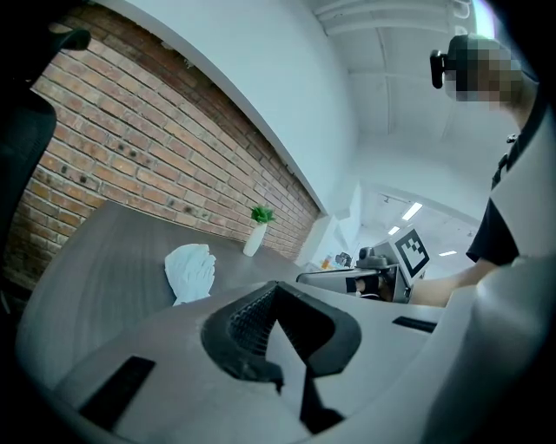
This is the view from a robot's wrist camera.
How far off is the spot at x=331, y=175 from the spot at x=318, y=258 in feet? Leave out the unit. 3.7
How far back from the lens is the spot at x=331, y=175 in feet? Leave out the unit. 4.6
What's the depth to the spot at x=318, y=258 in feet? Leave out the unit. 5.8
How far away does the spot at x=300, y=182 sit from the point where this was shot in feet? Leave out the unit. 4.1
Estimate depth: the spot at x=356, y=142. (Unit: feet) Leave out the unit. 6.0
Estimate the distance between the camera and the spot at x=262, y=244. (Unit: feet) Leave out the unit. 3.8
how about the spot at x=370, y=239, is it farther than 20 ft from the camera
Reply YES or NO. NO.
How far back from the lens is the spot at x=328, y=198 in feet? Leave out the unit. 5.1
